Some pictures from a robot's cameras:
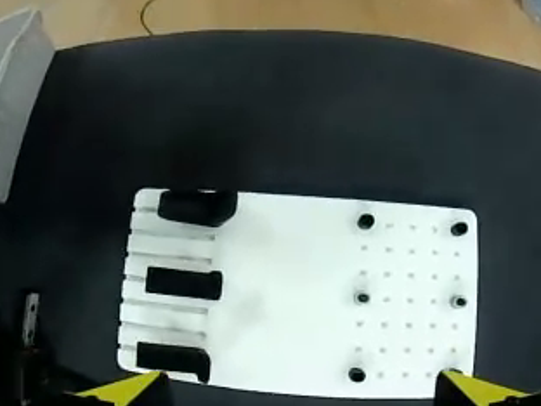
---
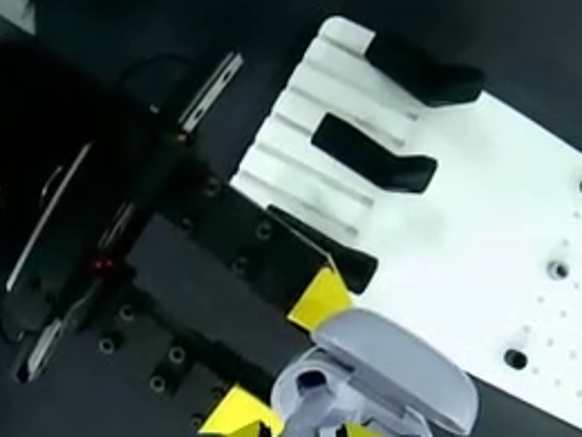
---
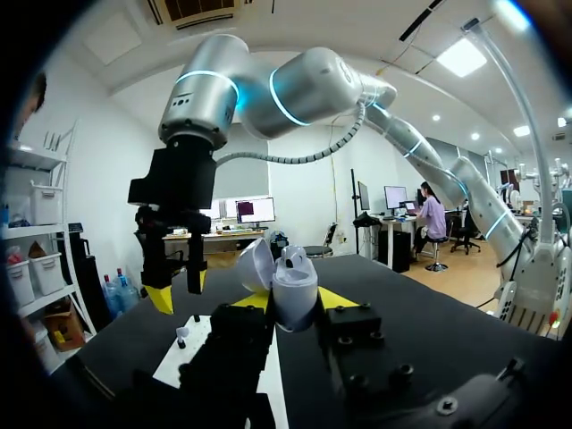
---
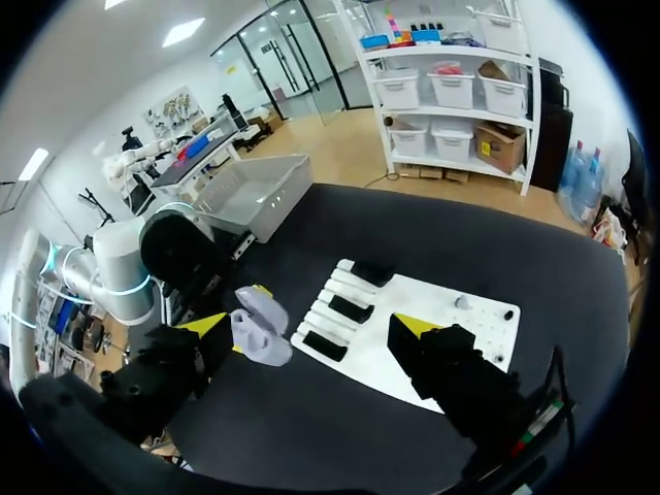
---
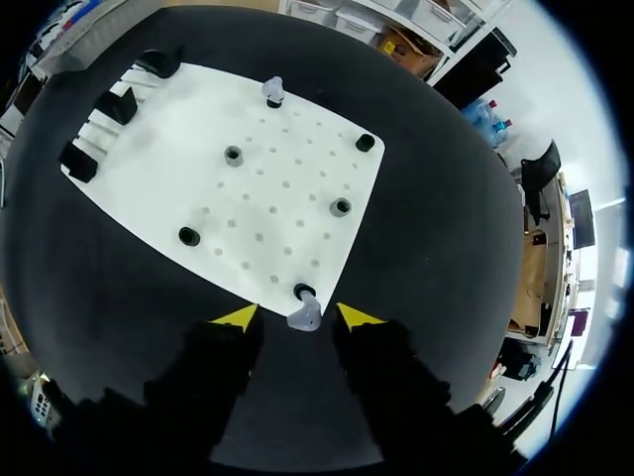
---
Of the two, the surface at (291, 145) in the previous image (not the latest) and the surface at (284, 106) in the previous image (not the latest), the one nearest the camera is the surface at (291, 145) in the previous image (not the latest).
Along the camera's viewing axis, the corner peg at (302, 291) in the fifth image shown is 12.3cm out.
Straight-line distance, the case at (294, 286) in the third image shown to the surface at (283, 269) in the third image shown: 1.6cm.
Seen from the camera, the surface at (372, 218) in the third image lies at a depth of 221.5cm.
